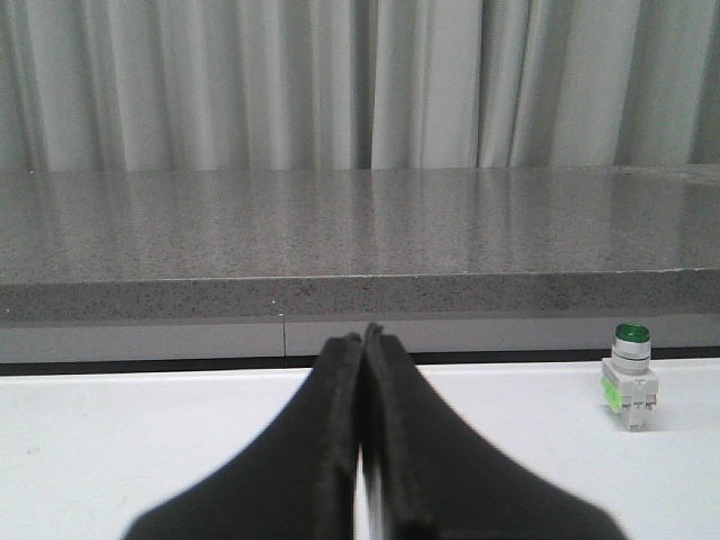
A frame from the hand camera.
Taking the surface at (385,494) as the reference, the surface at (48,106) is farther away by 96.1 centimetres.
The image puts the surface at (512,52) at a depth of 102.0 centimetres.
Looking through the camera, the surface at (532,261) is about 54.0 centimetres away.
The surface at (592,56) sits 98.8 centimetres from the camera.
The image puts the surface at (379,115) at a depth of 106.1 centimetres.
The surface at (645,257) sits 54.6 centimetres from the camera.
